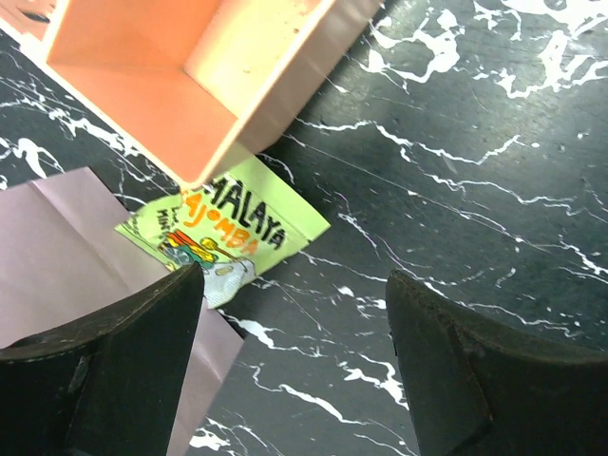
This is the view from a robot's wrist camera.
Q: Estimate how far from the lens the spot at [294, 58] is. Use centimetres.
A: ~10.2cm
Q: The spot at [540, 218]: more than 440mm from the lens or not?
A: nope
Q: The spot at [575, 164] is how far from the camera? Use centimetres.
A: ~17.0cm
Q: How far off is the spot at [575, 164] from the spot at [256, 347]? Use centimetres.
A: ~20.7cm
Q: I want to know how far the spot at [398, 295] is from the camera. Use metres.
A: ~0.130m
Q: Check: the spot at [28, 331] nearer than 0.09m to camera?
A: nope
